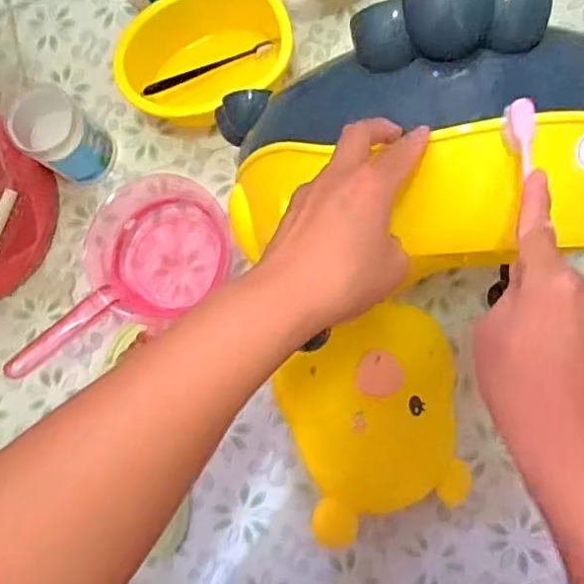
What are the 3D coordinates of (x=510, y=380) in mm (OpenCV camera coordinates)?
(100, 40, 270)

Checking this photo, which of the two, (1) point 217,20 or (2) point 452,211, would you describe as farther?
(1) point 217,20

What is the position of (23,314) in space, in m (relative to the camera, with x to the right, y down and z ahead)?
(-0.356, 0.029, 0.777)

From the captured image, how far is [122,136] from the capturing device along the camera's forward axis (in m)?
0.78

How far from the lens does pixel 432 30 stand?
36.2 centimetres

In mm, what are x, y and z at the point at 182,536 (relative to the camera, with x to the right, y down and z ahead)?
(-132, 292, 705)

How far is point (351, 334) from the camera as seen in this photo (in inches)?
23.50

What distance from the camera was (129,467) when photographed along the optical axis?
0.733 feet

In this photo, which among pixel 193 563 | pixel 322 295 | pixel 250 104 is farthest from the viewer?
pixel 193 563

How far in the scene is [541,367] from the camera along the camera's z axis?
0.27 m

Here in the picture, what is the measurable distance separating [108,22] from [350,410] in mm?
627

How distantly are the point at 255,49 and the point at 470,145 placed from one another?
1.547 feet

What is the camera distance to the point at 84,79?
2.617 ft

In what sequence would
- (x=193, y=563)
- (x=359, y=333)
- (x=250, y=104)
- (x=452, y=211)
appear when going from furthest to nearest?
(x=193, y=563), (x=359, y=333), (x=250, y=104), (x=452, y=211)

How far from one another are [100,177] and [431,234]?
529mm

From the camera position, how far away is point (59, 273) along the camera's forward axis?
2.539 ft

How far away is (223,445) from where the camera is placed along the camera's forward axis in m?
0.71

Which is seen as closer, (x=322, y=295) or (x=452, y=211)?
(x=322, y=295)

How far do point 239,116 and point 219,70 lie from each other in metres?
0.27

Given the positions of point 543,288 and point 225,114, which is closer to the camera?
point 543,288

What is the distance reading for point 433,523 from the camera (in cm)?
68.1
